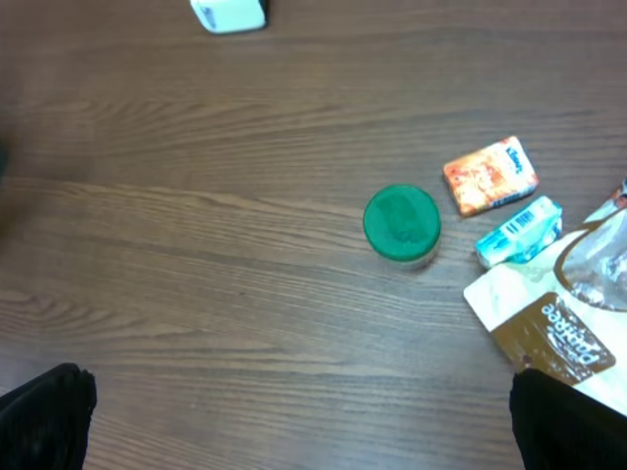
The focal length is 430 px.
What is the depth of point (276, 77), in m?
0.529
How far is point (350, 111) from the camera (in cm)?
49.0
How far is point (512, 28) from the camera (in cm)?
45.6
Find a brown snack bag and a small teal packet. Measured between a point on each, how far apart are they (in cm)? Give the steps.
Brown snack bag: at (575, 320), depth ≈ 33.4 cm
Small teal packet: at (517, 234), depth ≈ 36.5 cm
Gap across the image ≈ 7.5 cm
Depth gap = 36.5 - 33.4 = 3.1 cm
Distance = √(gap across the image² + depth gap²) = √(7.5² + 3.1²) = 8.1 cm
